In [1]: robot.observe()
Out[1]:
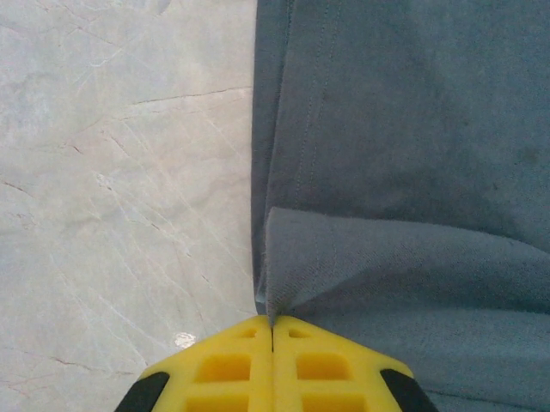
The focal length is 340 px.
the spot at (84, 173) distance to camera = 18.0 centimeters
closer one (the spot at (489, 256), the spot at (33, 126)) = The spot at (489, 256)
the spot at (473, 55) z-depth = 15.7 centimeters
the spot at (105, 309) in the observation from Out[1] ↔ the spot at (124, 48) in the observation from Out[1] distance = 14.1 centimeters
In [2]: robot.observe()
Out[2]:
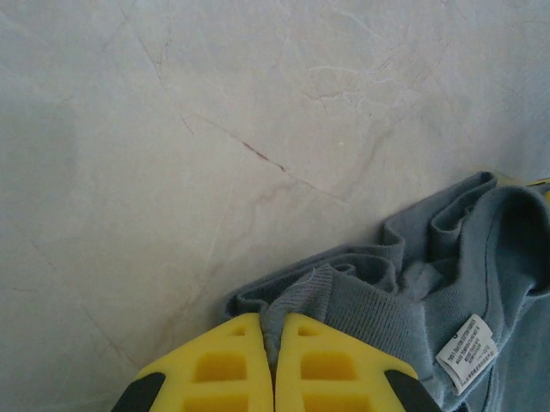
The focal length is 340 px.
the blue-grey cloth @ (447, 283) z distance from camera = 13.6 centimeters
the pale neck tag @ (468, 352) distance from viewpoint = 12.3 centimeters
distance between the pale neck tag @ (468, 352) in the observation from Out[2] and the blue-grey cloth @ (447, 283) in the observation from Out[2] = 2.6 centimeters
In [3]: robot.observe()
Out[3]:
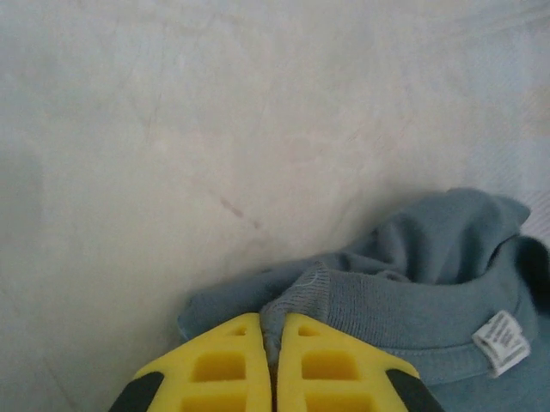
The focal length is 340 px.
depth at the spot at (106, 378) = 8.1 centimeters
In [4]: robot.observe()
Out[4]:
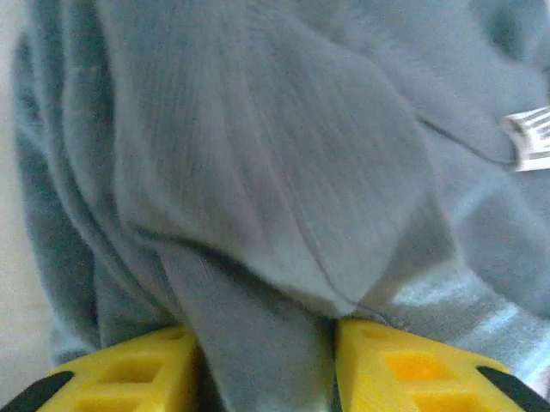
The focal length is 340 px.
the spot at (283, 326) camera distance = 7.6 centimeters
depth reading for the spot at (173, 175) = 7.0 centimeters
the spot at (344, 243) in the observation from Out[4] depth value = 7.9 centimeters
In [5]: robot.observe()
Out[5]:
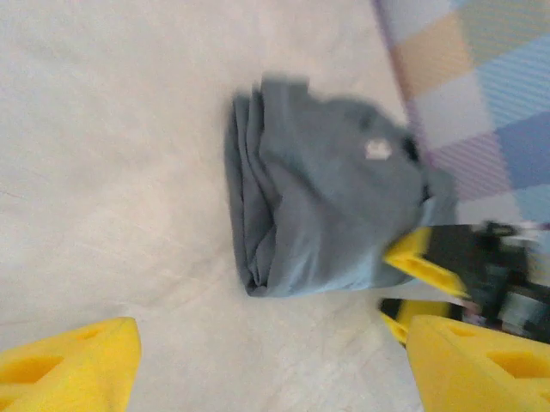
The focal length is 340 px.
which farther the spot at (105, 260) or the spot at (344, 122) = The spot at (344, 122)
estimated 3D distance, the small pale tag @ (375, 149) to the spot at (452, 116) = 27.3 centimeters
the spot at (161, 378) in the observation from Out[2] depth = 6.1 centimeters
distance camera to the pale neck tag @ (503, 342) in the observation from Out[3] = 12.6 centimeters
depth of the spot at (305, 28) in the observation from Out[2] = 10.3 centimeters
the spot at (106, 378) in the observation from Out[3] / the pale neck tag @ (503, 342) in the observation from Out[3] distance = 13.5 centimeters
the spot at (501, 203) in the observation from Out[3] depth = 15.9 centimeters
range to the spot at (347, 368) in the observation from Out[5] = 28.4 centimeters
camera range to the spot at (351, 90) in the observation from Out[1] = 16.4 centimeters
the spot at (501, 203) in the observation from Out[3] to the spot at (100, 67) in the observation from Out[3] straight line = 17.3 centimeters
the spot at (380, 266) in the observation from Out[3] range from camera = 12.7 centimeters
